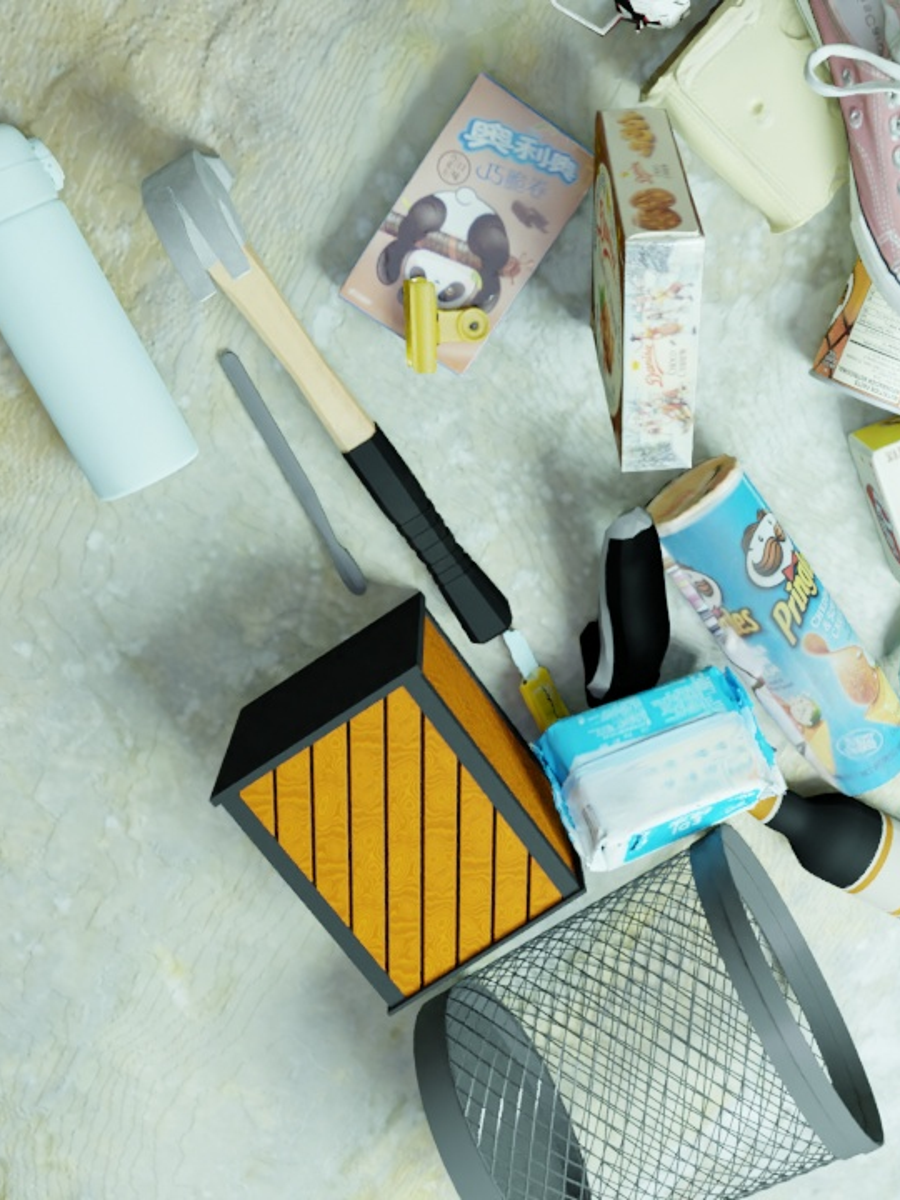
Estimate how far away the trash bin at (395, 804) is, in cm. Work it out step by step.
Opposite edges: (298, 669), (497, 946)
Physical span across the view ≈ 20.8 cm
Apparent span = sqrt((497 - 298)^2 + (946 - 669)^2) = 341 px
Focal length ≈ 1530 px
Distance from the camera = focal length * physical span / apparent span = 1530 * 20.8 / 341 = 93.3 cm
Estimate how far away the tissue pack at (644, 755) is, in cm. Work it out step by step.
Opposite edges: (555, 807), (757, 720)
Physical span across the view ≈ 13.7 cm
Apparent span = sqrt((757 - 555)^2 + (807 - 720)^2) = 220 px
Distance from the camera = focal length * physical span / apparent span = 1530 * 13.7 / 220 = 95.3 cm
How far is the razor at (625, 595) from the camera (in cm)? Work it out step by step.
Opposite edges: (619, 516), (636, 694)
Physical span across the view ≈ 10.9 cm
Apparent span = sqrt((636 - 619)^2 + (694 - 516)^2) = 179 px
Distance from the camera = focal length * physical span / apparent span = 1530 * 10.9 / 179 = 93.2 cm
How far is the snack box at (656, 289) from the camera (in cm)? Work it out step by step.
Opposite edges: (647, 104), (647, 471)
Physical span across the view ≈ 20.0 cm
Apparent span = 471 - 104 = 367 px
Distance from the camera = focal length * physical span / apparent span = 1530 * 20.0 / 367 = 83.4 cm
